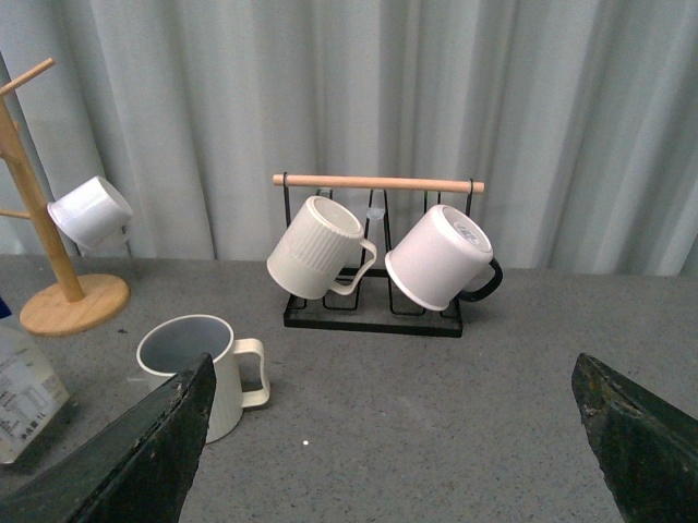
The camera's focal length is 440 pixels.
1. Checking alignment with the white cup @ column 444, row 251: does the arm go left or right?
right
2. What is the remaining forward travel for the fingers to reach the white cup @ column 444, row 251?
32.4cm
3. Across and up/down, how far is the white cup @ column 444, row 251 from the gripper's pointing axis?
right 8.9cm; down 14.3cm
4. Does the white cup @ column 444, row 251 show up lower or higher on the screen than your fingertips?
higher
